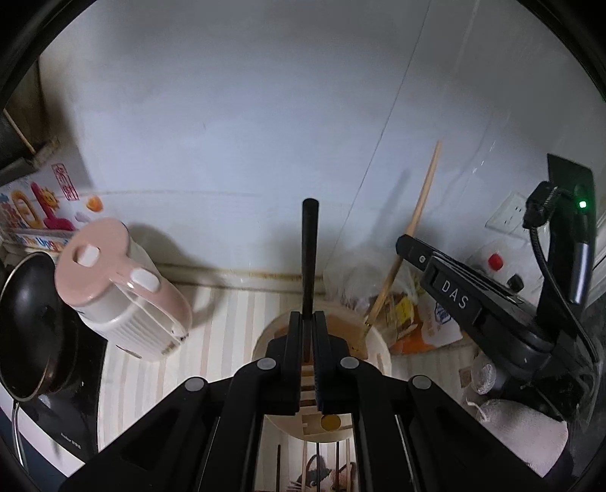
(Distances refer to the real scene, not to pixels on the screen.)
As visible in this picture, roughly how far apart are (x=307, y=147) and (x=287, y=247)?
0.18 m

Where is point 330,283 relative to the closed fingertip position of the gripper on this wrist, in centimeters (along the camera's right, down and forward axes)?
(4.5, 1.4, 30.0)

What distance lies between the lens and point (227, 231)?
1.093 ft

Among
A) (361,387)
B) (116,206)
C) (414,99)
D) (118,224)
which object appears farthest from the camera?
(116,206)

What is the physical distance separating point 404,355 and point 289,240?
33.5 cm

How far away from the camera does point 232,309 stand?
0.42 meters

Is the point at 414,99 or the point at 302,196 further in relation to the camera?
the point at 302,196

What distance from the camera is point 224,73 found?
151 millimetres

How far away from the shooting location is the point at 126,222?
29.6 centimetres

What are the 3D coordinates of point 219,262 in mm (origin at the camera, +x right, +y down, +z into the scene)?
(-157, 9, 400)

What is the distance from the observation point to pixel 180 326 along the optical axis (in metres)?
0.25

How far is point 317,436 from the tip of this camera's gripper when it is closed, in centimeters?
12.9

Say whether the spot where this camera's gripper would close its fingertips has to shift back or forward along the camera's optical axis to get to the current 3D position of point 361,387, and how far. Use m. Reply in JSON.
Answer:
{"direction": "back", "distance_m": 0.067}

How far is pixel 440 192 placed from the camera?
0.28 metres

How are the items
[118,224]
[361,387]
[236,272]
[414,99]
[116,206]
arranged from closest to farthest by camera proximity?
1. [361,387]
2. [414,99]
3. [118,224]
4. [116,206]
5. [236,272]

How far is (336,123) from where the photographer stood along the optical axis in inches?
8.01

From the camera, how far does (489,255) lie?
355 millimetres

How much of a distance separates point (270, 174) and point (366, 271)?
207 mm

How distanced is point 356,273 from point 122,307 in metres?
0.34

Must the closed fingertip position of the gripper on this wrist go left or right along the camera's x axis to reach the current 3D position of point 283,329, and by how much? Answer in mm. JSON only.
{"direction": "left", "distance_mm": 22}

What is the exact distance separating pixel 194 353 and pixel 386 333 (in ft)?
1.14

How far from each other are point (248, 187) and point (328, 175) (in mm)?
97

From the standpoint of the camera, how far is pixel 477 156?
218 mm

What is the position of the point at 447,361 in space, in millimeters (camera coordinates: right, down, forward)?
(329, 243, 427)

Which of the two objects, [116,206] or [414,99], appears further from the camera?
[116,206]

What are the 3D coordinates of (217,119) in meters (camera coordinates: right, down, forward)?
(-0.088, -0.139, 0.190)
